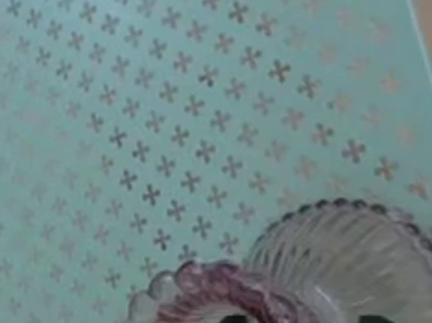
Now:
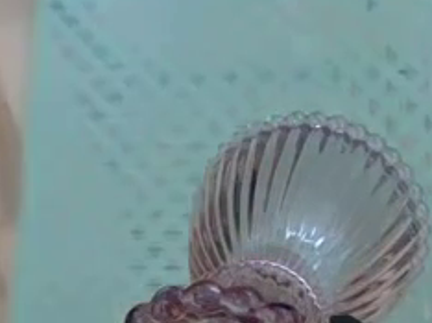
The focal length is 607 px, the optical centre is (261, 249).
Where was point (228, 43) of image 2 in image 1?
out of view
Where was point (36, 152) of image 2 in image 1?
out of view
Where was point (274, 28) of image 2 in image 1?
out of view
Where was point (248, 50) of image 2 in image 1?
out of view
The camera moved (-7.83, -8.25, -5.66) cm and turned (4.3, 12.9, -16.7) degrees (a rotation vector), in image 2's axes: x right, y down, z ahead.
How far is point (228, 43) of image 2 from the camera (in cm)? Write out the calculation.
In image 1: out of view, so can't triangulate
Depth by eye ≈ 28.0 cm
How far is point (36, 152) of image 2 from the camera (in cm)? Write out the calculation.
In image 1: out of view, so can't triangulate
Depth by eye ≈ 28.6 cm
